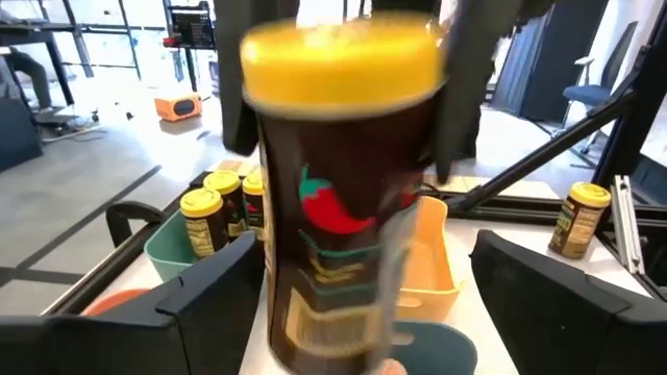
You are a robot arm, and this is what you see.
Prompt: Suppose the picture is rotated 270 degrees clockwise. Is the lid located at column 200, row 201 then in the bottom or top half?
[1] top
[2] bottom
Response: 2

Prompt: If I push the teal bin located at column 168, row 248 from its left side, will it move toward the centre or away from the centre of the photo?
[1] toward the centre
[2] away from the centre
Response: 1

